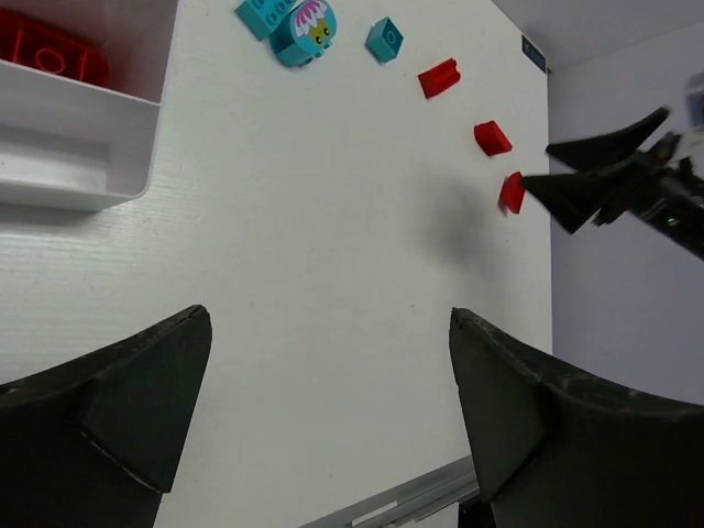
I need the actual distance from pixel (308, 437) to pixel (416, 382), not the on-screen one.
About 16.7 centimeters.
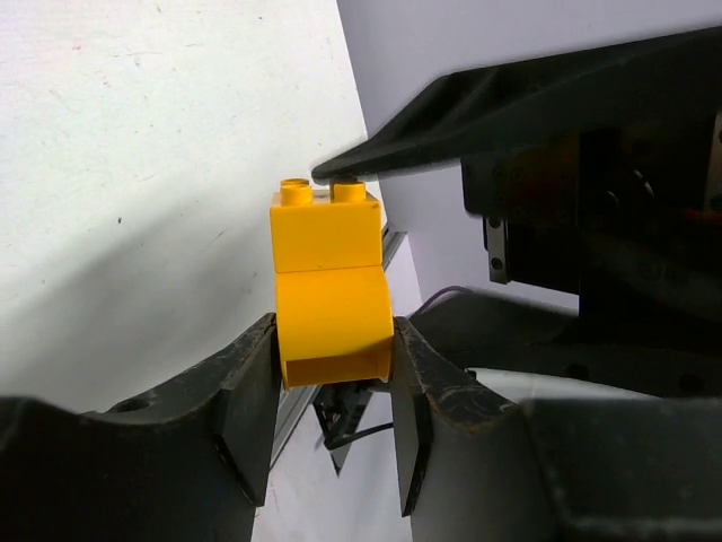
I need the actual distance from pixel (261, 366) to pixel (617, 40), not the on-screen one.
About 62.0 centimeters.
